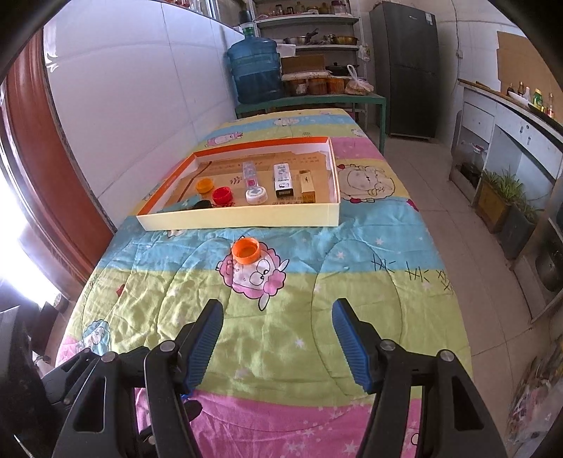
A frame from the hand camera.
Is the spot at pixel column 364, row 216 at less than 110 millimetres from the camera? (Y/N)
N
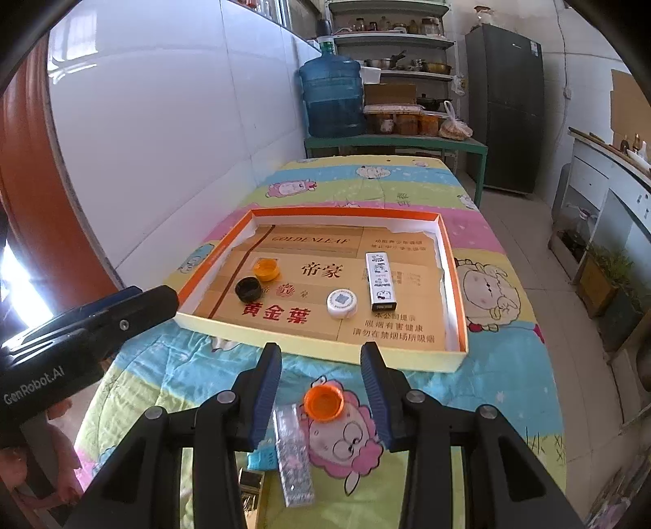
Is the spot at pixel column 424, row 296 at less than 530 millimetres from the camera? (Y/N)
Y
